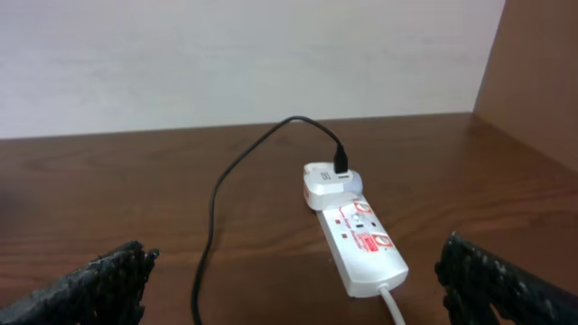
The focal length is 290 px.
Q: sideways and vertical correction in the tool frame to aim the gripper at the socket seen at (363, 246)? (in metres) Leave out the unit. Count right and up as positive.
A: [0.080, -0.137]
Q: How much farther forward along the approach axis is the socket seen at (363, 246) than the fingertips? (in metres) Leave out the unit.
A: 0.171
